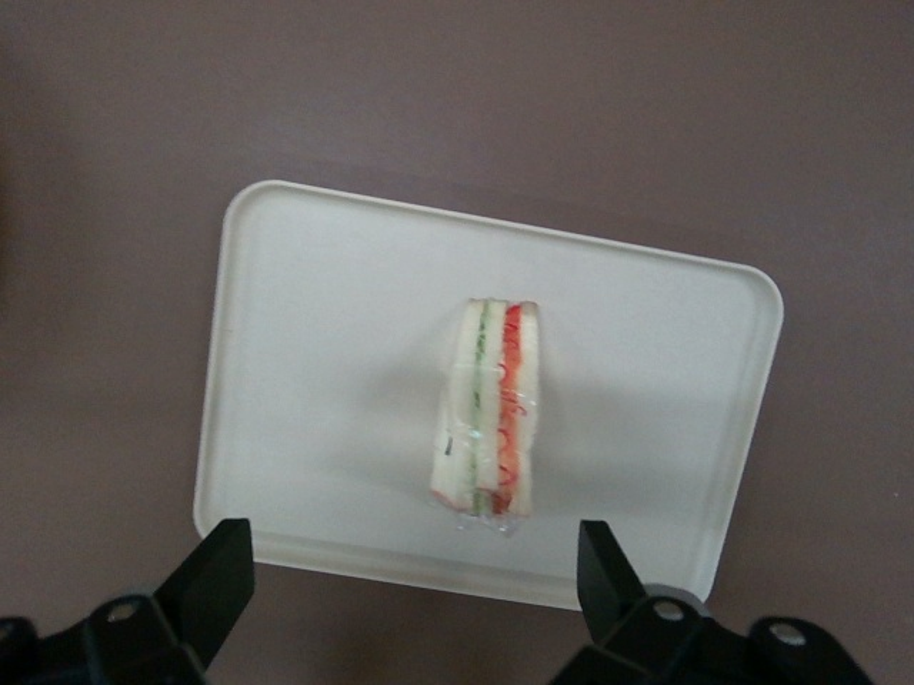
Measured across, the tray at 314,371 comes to 0.266 meters.
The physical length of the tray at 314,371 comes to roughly 0.383 meters.
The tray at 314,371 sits 0.381 meters from the camera.
